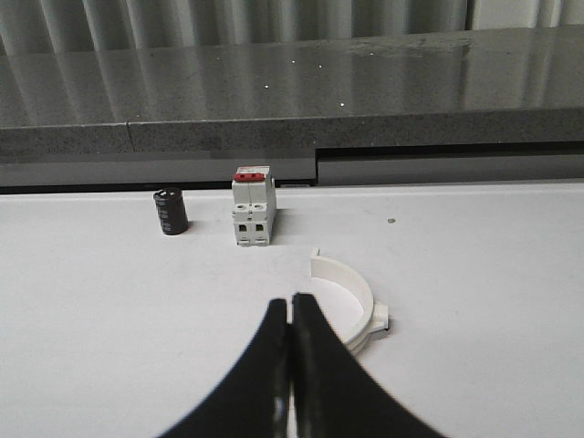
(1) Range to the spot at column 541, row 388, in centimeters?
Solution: 29.7
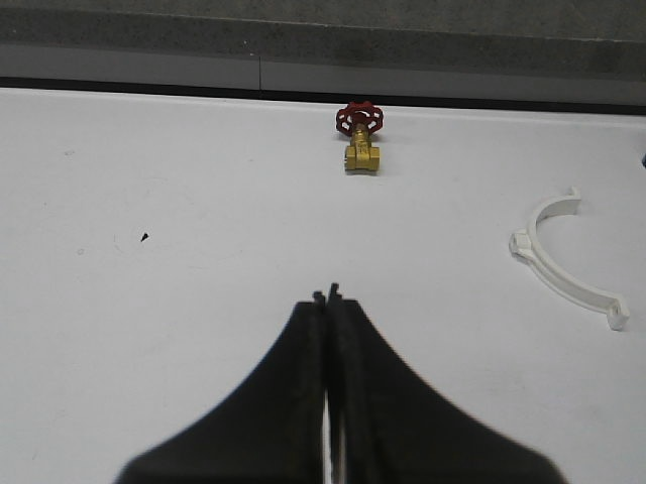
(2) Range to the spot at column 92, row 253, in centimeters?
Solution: 41.8
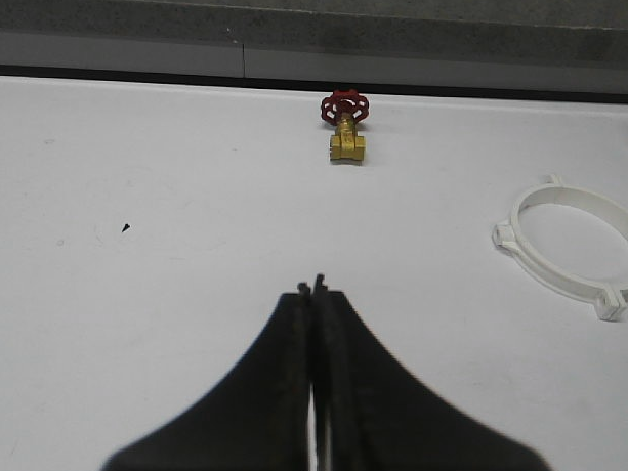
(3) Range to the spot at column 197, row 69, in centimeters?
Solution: 58.1
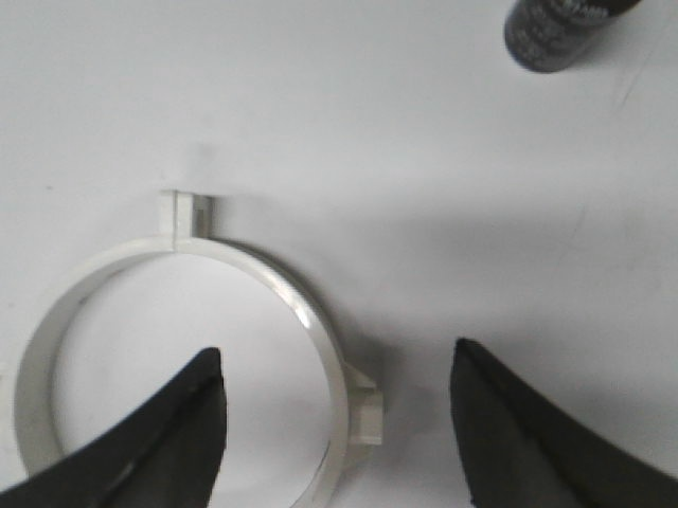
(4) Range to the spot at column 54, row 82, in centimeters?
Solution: 20.1
